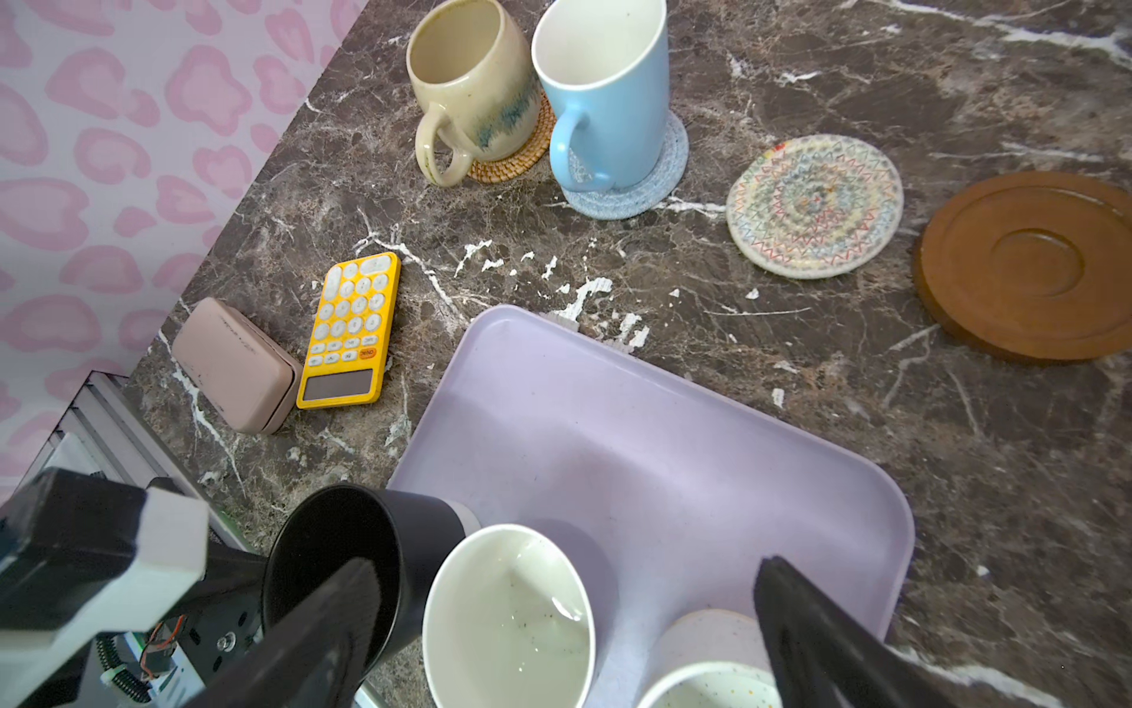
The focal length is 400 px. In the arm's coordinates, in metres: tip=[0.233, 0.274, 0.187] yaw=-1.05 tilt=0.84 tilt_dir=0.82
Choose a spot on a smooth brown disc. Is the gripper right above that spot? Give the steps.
Smooth brown disc: pixel (1023, 254)
Where the gripper would land: (645, 527)
Offset right in the picture ≈ 0.227 m
Offset up in the picture ≈ 0.139 m
Picture right, in the arm's axes = (cos(yaw), sin(yaw)) = (cos(-1.05), sin(-1.05)) = (0.498, -0.867)
Picture up, in the arm's axes = (-sin(yaw), cos(yaw)) = (0.867, 0.498)
Move = offset right × picture right + offset up × picture up = 0.227 × (0.498, -0.867) + 0.139 × (0.867, 0.498) = (0.234, -0.128) m
Target = tip + move = (0.233, 0.274) + (0.234, -0.128) = (0.467, 0.146) m
Distance to move = √(0.234² + (-0.128)²) = 0.267 m
Lined up (within 0.02 m)? 0.267 ≥ 0.02, so no
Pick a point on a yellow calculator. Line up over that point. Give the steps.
Yellow calculator: pixel (344, 372)
Where the gripper would land: (645, 527)
Offset right in the picture ≈ -0.252 m
Offset up in the picture ≈ 0.117 m
Picture right, in the arm's axes = (cos(yaw), sin(yaw)) = (cos(-1.05), sin(-1.05)) = (0.498, -0.867)
Picture up, in the arm's axes = (-sin(yaw), cos(yaw)) = (0.867, 0.498)
Move = offset right × picture right + offset up × picture up = -0.252 × (0.498, -0.867) + 0.117 × (0.867, 0.498) = (-0.024, 0.277) m
Target = tip + move = (0.233, 0.274) + (-0.024, 0.277) = (0.209, 0.551) m
Distance to move = √((-0.024)² + 0.277²) = 0.278 m
Already lined up (within 0.02 m)? 0.278 ≥ 0.02, so no
